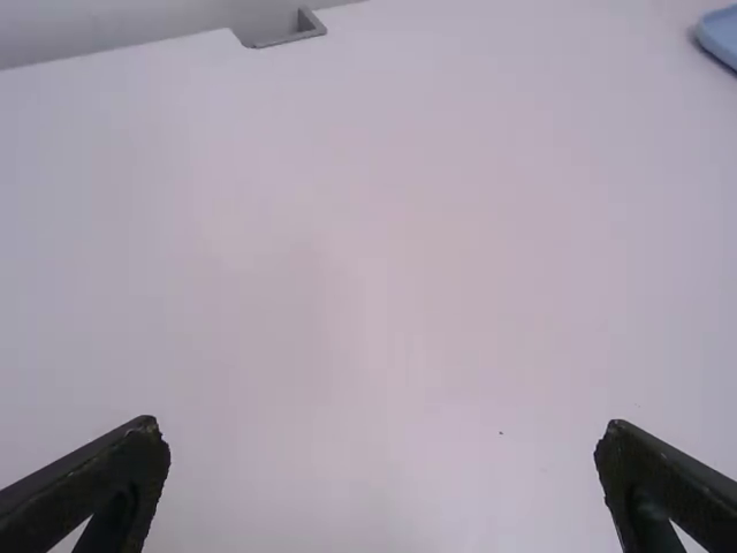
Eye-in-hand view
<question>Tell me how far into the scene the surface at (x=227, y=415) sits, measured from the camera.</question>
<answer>0.186 m</answer>
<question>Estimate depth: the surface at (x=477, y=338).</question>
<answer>0.224 m</answer>
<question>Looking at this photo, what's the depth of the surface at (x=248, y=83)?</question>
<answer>0.294 m</answer>
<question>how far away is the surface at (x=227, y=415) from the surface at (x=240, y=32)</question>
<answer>0.300 m</answer>
